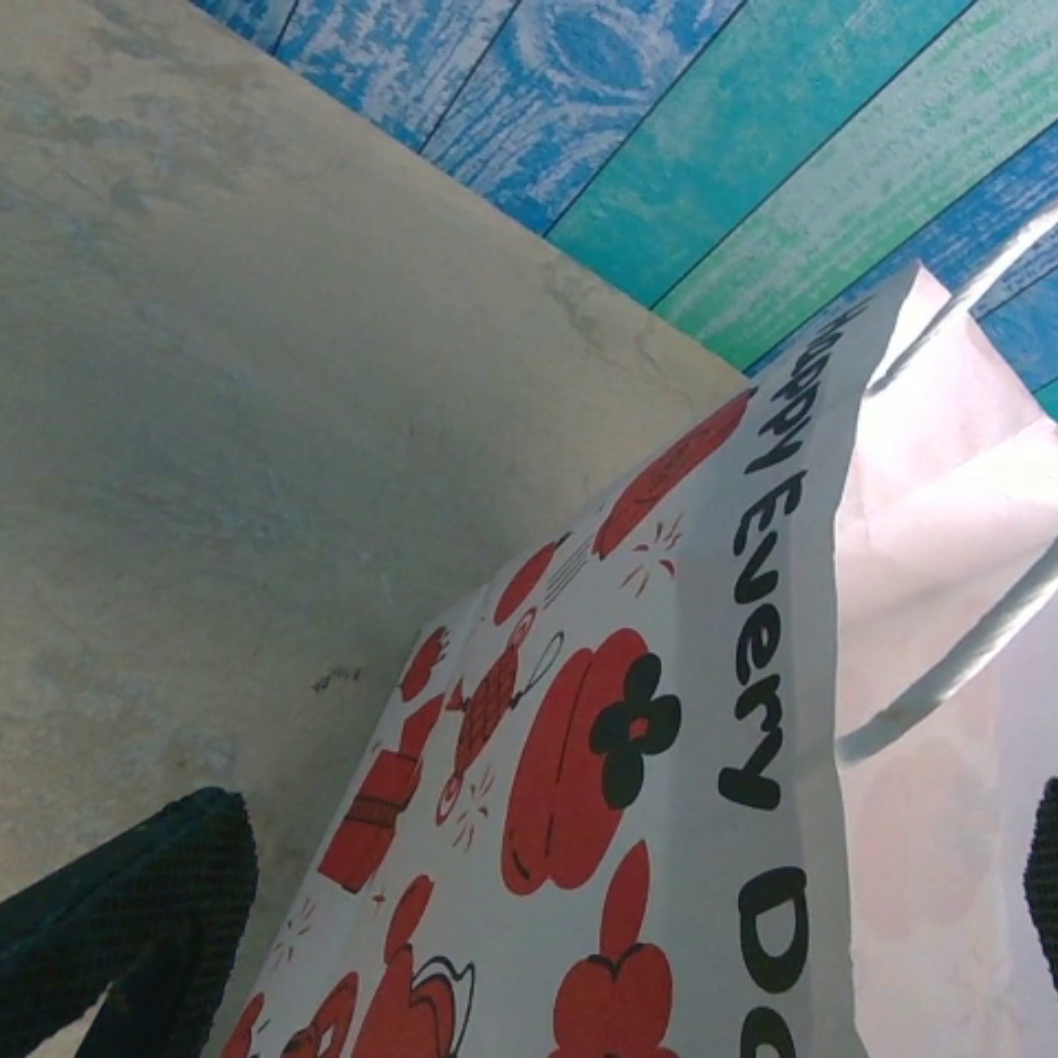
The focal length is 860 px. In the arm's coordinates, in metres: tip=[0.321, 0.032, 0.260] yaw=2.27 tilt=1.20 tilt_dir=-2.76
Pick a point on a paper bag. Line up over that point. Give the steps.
Paper bag: at (602, 847)
Spot straight below the gripper: (124, 1017)
Gap right in the picture: about 0.031 m
Gap up in the picture: about 0.013 m
Picture right, in the arm's axes = (cos(yaw), sin(yaw)) = (cos(2.27), sin(2.27)) = (-0.644, 0.765)
Picture up, in the arm's axes = (-sin(yaw), cos(yaw)) = (-0.765, -0.644)
Move = gap right * picture right + gap up * picture up = 0.031 * (-0.644, 0.765) + 0.013 * (-0.765, -0.644) = (-0.030, 0.015) m
Goal = tip + move = (0.321, 0.032) + (-0.030, 0.015) = (0.291, 0.047) m
Distance to move = sqrt((-0.030)^2 + 0.015^2) = 0.034 m
Lined up before the move (within 0.02 m)? 0.034 >= 0.02, so no
